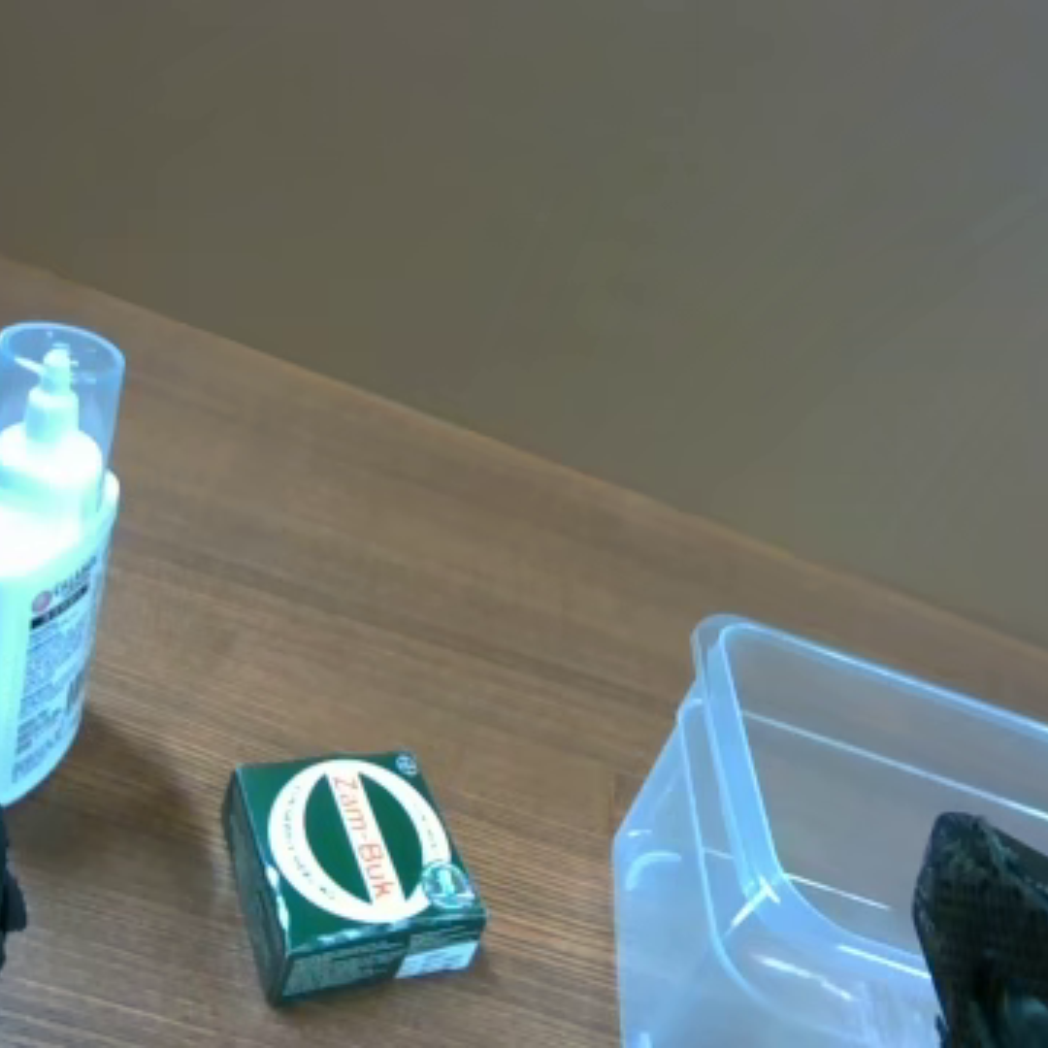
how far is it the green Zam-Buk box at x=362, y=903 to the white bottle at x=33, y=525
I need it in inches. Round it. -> 5 inches
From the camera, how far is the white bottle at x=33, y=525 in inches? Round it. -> 9 inches
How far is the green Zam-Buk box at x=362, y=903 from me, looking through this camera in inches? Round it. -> 10 inches
